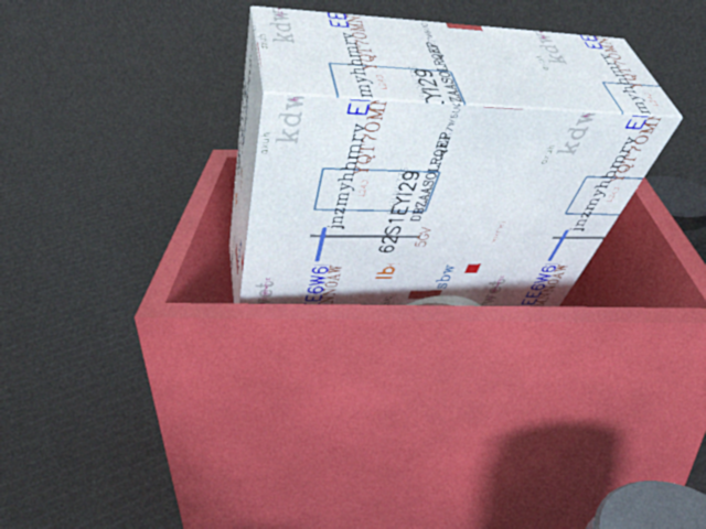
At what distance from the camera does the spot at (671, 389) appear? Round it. About 37 cm
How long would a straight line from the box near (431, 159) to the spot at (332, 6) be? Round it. About 134 cm
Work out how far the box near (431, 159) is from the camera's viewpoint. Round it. About 32 cm
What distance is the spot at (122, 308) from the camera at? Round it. About 64 cm
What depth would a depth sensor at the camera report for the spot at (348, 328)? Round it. About 35 cm
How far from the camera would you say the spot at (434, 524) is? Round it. About 43 cm
